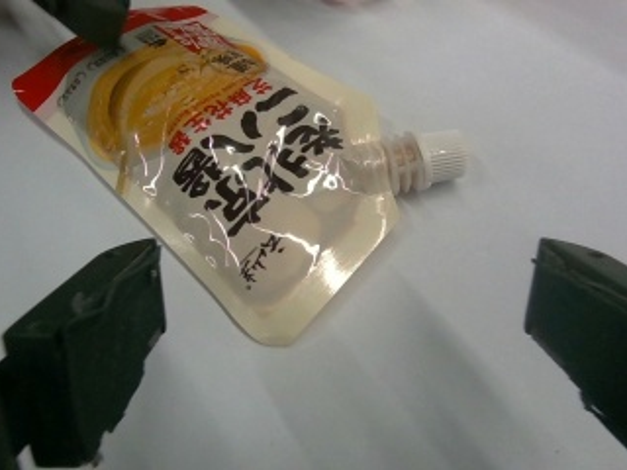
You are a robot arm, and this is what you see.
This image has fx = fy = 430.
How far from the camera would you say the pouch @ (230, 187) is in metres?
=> 0.140m
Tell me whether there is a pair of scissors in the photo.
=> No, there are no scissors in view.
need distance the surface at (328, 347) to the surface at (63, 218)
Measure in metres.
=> 0.107m
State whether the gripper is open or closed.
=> Open
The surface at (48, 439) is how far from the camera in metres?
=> 0.061m
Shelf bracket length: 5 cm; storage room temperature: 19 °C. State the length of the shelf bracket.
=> The shelf bracket is 5 cm long.
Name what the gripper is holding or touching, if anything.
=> Nothing
